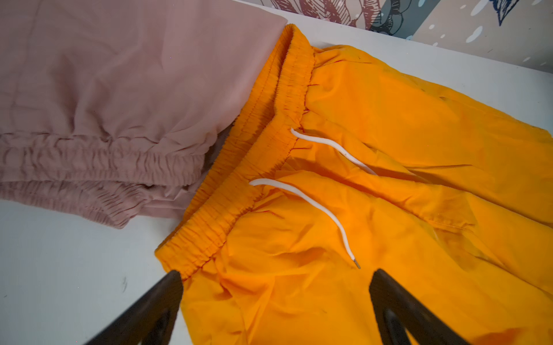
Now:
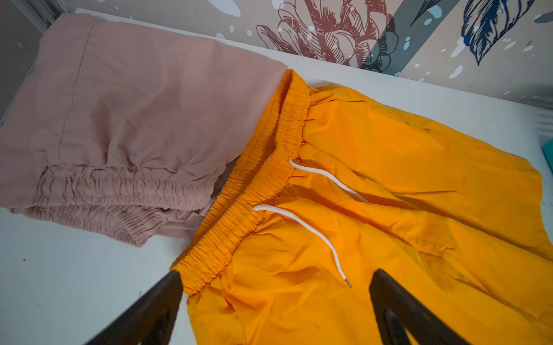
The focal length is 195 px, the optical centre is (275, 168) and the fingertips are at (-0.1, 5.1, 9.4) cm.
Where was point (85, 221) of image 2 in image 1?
[54, 200]
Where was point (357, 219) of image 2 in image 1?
[368, 193]
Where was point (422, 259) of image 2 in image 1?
[438, 236]
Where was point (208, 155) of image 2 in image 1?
[196, 120]
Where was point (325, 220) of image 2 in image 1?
[332, 196]
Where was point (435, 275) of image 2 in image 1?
[454, 253]
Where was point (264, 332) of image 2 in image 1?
[264, 318]
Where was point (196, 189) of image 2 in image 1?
[183, 161]
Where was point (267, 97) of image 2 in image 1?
[263, 54]
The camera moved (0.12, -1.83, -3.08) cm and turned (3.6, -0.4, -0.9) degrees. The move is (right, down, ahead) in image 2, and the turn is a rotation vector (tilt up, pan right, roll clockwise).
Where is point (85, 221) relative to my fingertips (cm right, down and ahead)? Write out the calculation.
Match in image 1: (54, 200)
Lens distortion: small
Without the rotation = (54, 200) rotated by (-3.6, 0.4, 0.9) degrees = (54, 209)
Parallax in x = 54 - 85 = -31 px
Pixels from centre = 54 - 275 = -221 px
Depth = (focal length × move right - pixels from centre × move ahead) / parallax = (195 × 0.12 - (-221) × (-3.08)) / (-31) = (23.4 - 680.68) / (-31) = -657.28 / (-31) = 21.2 cm
Right of the camera ≈ -20.8 cm
Down from the camera ≈ 5.5 cm
Offset = (right, down, depth) - fingertips = (-20.8, 5.5, 21.2) - (-0.1, 5.1, 9.4) = (-20.7, 0.4, 11.8) cm
Would the fingertips close on that exact spot? no
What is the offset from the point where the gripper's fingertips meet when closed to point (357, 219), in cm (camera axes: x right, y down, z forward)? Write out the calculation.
Match in image 1: (368, 193)
Lens distortion: small
Without the rotation = (368, 193) rotated by (-3.6, 0.4, 0.9) degrees = (370, 207)
Parallax in x = 370 - 357 = 13 px
Pixels from centre = 370 - 275 = 95 px
Depth = (focal length × move right - pixels from centre × move ahead) / parallax = (195 × 0.12 - 95 × (-3.08)) / 13 = (23.4 - (-292.6)) / 13 = 316 / 13 = 24.3 cm
Right of the camera ≈ 10.3 cm
Down from the camera ≈ 6.0 cm
Offset = (right, down, depth) - fingertips = (10.3, 6.0, 24.3) - (-0.1, 5.1, 9.4) = (10.4, 0.9, 14.9) cm
Would the fingertips close on that exact spot? no
